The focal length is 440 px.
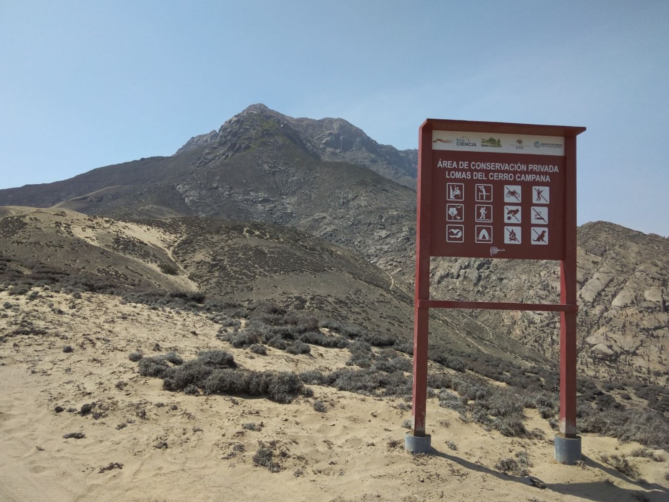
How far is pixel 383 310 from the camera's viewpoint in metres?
35.1

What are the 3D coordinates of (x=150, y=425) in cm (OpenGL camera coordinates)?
(-284, -268, -674)

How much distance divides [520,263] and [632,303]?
14.2 m

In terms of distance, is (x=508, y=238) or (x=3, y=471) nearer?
(x=3, y=471)

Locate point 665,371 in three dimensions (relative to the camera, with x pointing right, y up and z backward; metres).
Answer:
(25.72, -9.36, -35.08)

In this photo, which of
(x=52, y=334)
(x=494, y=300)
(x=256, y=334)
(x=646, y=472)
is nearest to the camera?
(x=646, y=472)

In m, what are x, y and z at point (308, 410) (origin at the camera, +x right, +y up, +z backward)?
(-0.45, -2.80, -7.75)

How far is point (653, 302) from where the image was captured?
135 feet

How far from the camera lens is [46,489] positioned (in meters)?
5.04

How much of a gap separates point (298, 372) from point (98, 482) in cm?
539

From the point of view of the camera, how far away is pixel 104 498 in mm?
4974

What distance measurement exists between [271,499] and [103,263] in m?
32.2

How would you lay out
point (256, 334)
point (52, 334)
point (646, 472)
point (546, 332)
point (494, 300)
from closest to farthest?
point (646, 472) < point (52, 334) < point (256, 334) < point (546, 332) < point (494, 300)

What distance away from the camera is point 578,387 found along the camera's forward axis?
19.9 metres

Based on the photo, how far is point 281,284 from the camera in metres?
36.3

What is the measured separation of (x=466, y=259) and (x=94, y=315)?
56003 mm

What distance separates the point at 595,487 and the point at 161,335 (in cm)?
1022

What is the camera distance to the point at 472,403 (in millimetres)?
9274

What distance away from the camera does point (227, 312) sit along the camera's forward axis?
17.4 m

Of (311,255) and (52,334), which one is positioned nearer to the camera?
(52,334)

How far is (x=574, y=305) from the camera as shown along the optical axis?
7.20 m

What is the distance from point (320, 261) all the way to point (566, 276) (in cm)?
3944
